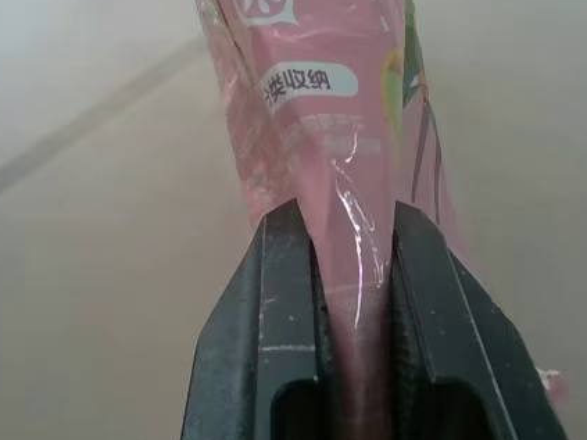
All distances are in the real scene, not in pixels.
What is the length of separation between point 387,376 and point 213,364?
0.021 m

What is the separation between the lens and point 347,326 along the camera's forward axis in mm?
68

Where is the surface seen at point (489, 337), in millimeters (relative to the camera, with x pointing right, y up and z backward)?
(22, -13, -62)

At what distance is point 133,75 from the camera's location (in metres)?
0.197

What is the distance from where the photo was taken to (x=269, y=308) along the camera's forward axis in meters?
0.063

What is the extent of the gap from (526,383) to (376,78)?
50mm

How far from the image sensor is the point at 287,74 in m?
0.084

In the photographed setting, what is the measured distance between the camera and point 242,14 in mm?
92

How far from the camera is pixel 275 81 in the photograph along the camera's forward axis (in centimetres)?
8.5

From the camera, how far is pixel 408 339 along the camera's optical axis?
2.41 inches

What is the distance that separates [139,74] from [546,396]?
0.177 m

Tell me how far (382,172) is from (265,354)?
3.1cm

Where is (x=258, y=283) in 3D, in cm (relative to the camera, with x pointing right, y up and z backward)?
(-0.4, -0.8, -6.7)

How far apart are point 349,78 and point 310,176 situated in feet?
0.061

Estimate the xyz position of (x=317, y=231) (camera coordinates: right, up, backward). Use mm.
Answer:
(3, -1, -73)

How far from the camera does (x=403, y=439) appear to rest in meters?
0.063

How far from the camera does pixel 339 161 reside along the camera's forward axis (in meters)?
0.076
